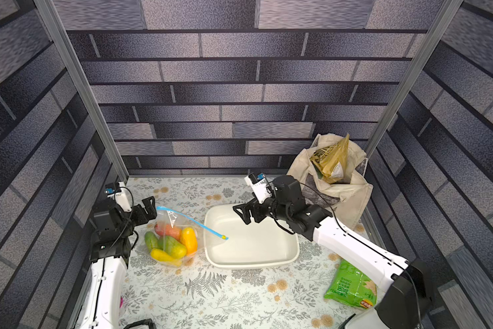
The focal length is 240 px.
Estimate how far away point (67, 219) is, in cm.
82.8
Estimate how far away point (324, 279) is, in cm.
89.6
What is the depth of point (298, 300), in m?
0.85
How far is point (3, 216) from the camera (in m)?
0.59
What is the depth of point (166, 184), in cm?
121.3
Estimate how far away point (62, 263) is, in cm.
80.7
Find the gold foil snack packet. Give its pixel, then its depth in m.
(328, 161), 0.948 m
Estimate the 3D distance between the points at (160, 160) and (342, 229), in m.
0.93
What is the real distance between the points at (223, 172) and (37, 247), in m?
0.82
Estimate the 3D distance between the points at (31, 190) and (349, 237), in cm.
83.6
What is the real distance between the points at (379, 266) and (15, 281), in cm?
86.9
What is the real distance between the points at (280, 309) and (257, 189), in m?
0.44
